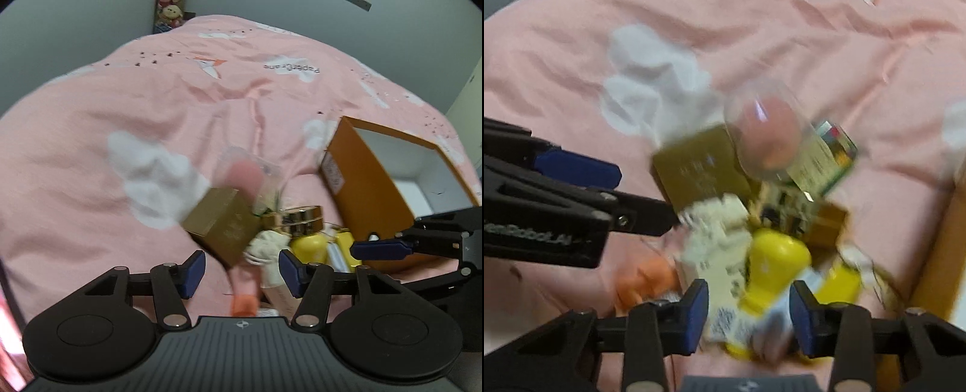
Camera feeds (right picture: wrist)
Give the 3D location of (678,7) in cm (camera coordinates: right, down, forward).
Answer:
(-4.5, -17.5, 29.6)

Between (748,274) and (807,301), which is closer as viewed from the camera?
(807,301)

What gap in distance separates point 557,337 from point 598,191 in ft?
0.250

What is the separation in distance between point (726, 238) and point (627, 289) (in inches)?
3.15

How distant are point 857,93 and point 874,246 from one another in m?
0.164

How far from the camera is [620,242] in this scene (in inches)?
9.61

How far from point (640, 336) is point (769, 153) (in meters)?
0.197

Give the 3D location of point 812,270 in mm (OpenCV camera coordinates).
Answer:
(54, 46, 213)

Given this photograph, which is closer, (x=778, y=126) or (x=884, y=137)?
(x=778, y=126)

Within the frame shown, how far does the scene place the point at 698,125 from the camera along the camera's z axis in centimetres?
29.8

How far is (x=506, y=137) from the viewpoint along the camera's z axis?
6.62 inches

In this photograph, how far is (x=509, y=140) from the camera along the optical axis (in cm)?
17.0

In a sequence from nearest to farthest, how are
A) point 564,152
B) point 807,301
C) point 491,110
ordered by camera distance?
point 807,301, point 564,152, point 491,110

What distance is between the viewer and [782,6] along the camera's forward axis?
35.0 cm

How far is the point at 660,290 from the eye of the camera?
0.244 meters

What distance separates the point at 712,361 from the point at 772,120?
173mm

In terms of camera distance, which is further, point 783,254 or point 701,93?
point 701,93

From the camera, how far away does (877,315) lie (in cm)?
21.8

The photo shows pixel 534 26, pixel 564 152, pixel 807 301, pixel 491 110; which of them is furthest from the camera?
pixel 534 26

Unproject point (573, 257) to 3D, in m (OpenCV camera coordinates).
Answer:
(-0.051, 0.020, 0.111)

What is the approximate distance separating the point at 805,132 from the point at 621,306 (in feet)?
0.654

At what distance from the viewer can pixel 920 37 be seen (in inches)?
14.25

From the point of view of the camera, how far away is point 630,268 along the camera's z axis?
0.246m
